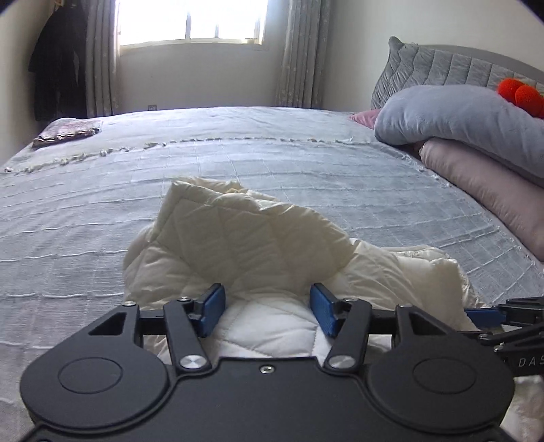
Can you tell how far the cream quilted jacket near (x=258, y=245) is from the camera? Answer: Roughly 15.5 cm
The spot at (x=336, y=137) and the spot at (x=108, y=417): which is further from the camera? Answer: The spot at (x=336, y=137)
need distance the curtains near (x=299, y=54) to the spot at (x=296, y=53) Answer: Roughly 3.4 cm
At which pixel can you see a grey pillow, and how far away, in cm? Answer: (x=458, y=125), 54.9 cm
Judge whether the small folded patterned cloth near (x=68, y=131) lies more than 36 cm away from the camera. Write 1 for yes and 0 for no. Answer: 1
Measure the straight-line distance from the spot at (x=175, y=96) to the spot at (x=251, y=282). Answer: Roughly 234.4 cm
